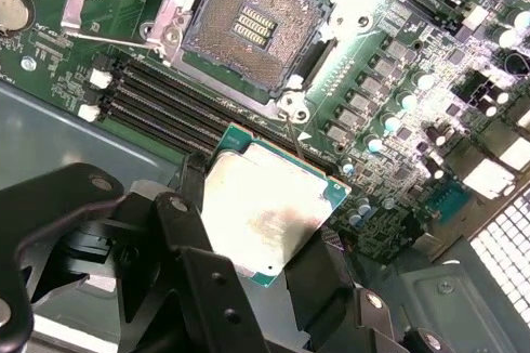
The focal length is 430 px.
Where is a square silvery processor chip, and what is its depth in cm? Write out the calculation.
Pixel: (267, 209)
Edge pixels: (205, 177), (308, 238)
Size in the image = √((308 - 205)² + (238 - 177)²) = 120 px
Real size ≈ 4.3 cm
Depth = focal length · real size / size in the image = 430 · 4.3 / 120 = 15.4 cm
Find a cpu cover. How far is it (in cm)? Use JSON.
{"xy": [168, 21], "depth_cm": 20.9}
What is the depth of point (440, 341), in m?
0.118
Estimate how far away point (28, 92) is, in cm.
24.1
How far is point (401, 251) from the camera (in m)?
0.285
